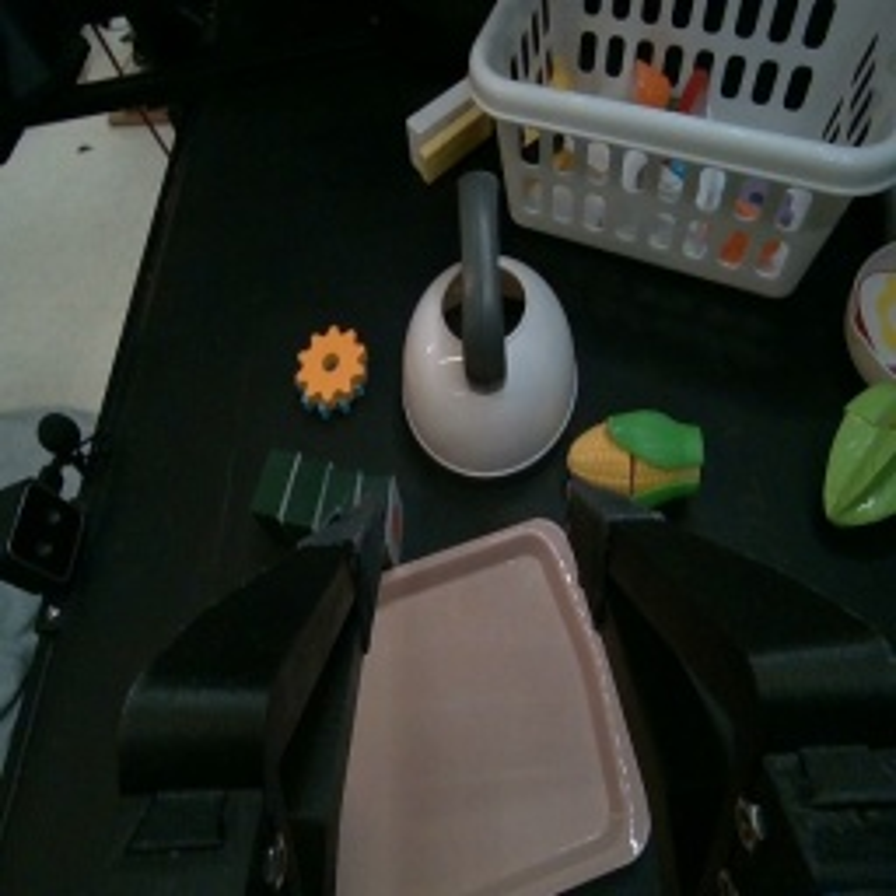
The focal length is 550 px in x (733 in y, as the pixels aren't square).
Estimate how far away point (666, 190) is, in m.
0.391
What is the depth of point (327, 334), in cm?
44.9
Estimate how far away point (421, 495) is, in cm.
37.7
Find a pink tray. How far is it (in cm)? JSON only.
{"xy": [509, 719], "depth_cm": 31.2}
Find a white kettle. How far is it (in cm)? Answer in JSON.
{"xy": [488, 362], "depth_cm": 31.7}
